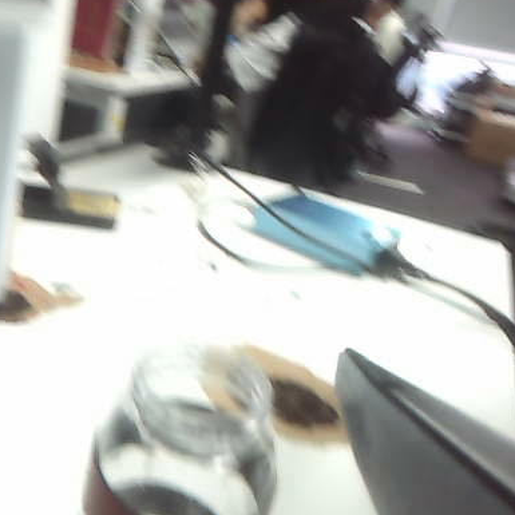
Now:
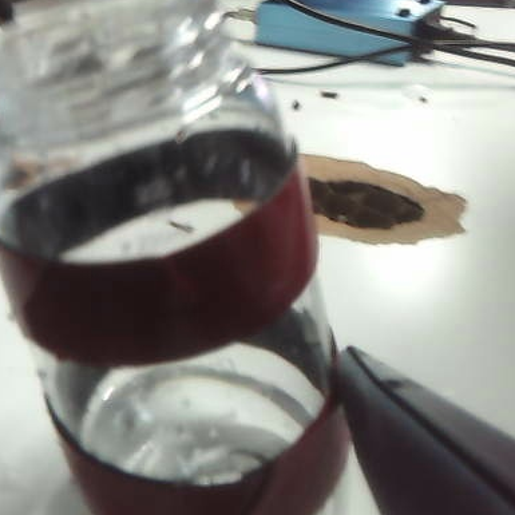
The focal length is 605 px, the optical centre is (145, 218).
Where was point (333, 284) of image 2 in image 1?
hidden
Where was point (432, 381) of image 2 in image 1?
out of view
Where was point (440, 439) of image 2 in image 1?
on the gripper
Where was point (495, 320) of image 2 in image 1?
out of view
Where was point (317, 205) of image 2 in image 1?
hidden
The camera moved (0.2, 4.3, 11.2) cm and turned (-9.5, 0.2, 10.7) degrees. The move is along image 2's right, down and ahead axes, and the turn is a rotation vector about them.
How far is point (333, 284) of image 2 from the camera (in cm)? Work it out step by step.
In image 1: hidden, so can't triangulate
Depth ≈ 26.5 cm
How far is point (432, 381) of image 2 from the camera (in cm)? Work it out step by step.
In image 1: out of view, so can't triangulate
Depth ≈ 22.0 cm
